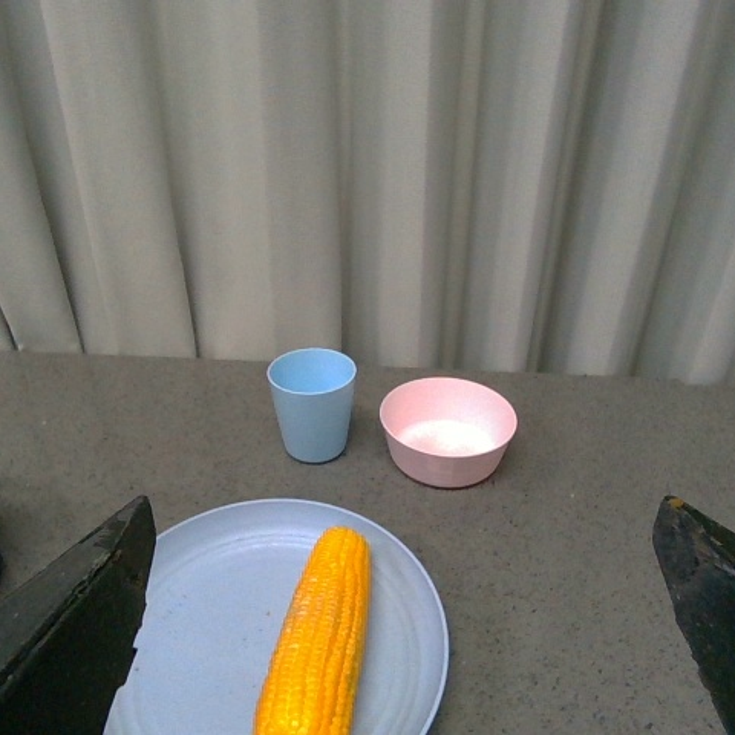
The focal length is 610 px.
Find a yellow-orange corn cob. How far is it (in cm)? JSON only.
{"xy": [316, 665], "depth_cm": 32.3}
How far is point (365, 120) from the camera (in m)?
0.59
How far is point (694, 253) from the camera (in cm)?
63.5
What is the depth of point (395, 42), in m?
0.54
